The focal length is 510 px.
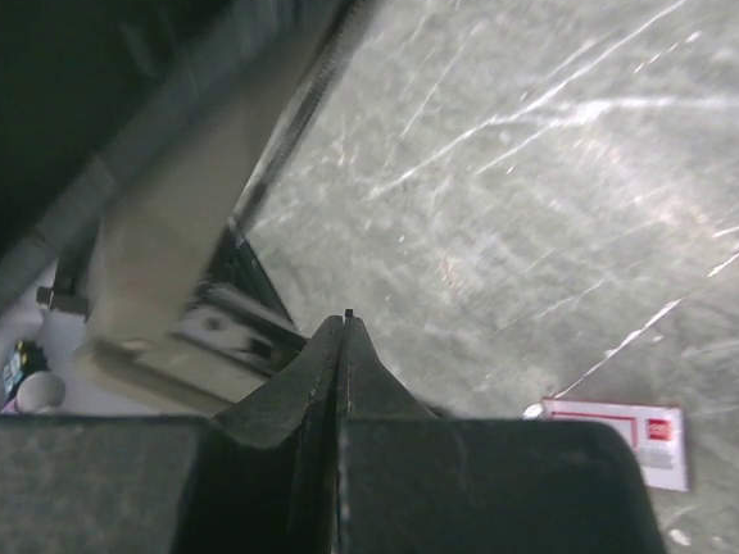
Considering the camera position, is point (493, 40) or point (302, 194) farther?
point (302, 194)

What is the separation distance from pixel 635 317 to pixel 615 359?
2.6 cm

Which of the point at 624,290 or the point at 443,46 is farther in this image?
the point at 443,46

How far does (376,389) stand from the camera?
0.300ft

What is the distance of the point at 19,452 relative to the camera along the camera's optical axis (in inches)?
1.28

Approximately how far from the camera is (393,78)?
39.6 centimetres

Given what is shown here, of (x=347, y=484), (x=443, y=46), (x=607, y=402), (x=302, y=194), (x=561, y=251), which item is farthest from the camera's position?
(x=302, y=194)

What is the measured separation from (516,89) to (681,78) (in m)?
0.10

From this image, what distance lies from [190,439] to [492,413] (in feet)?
0.99

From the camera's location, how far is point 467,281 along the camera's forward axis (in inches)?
13.16

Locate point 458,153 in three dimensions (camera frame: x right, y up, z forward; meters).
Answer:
(0.062, 0.087, 0.352)

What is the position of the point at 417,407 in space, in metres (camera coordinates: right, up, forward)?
(0.008, -0.021, 0.084)

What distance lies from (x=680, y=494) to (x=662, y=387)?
5.1 centimetres

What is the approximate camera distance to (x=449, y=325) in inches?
13.29

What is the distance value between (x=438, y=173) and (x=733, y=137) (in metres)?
0.17

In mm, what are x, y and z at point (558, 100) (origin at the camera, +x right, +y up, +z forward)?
(119, 111, 316)

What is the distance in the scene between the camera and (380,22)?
0.41 meters

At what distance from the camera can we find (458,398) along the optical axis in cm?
32.6

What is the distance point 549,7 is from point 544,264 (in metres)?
0.17

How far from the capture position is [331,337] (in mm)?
125

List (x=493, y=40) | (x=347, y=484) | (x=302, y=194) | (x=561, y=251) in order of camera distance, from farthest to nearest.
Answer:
(x=302, y=194) > (x=493, y=40) > (x=561, y=251) > (x=347, y=484)

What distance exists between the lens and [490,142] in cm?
33.9

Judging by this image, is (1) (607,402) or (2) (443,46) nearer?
(1) (607,402)
